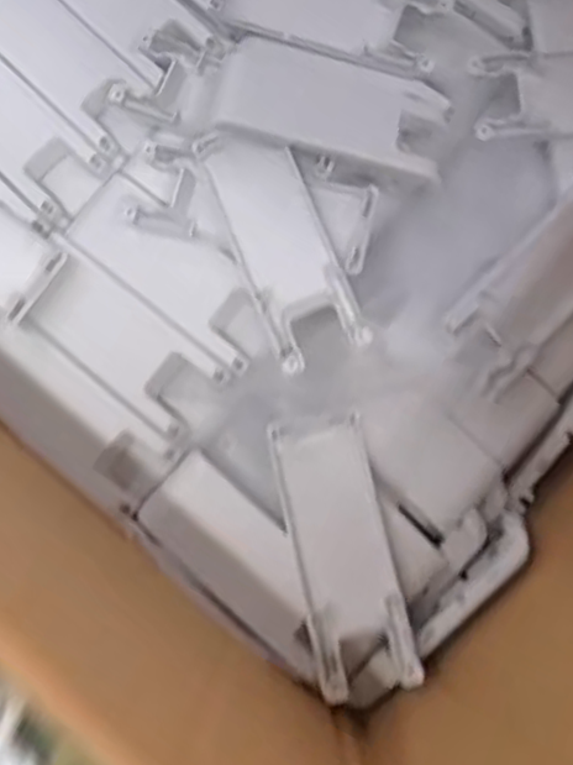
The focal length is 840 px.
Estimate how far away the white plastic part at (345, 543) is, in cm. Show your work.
Endpoints: (282, 427), (345, 703)
True span ~ 11.4 cm
Span in the image = sqrt((345 - 282)**2 + (703 - 427)**2) = 283 px
Depth = focal length * true span / span in the image = 840 * 11.4 / 283 = 33.8 cm
